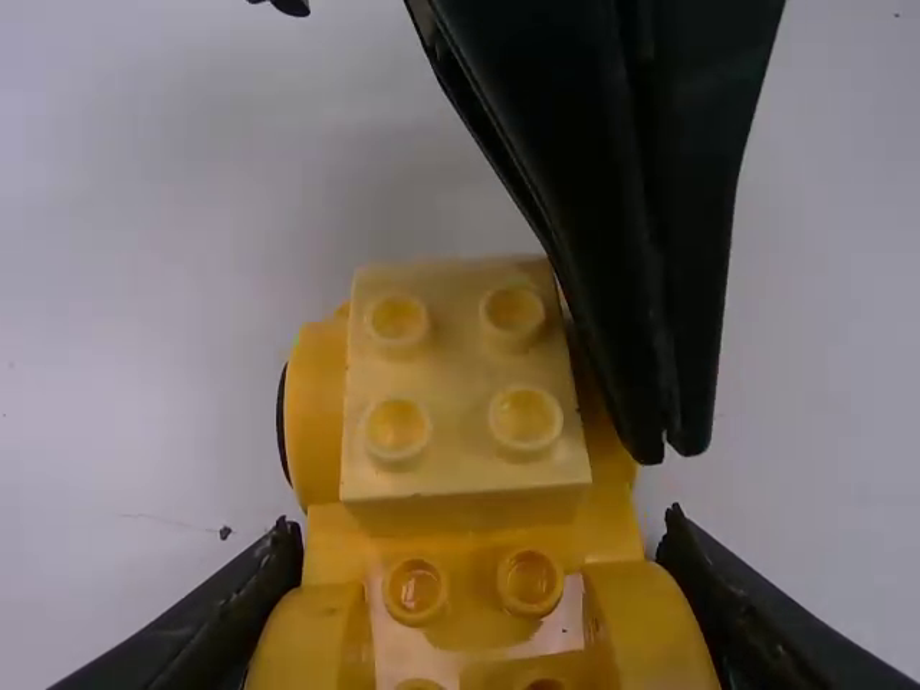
Query: Horizontal and vertical move so the jaws point at the pale yellow four-stud block located at (x=456, y=361)? In mm, please. Reply in plain English.
Result: Shift 3 mm to the left and 35 mm up.
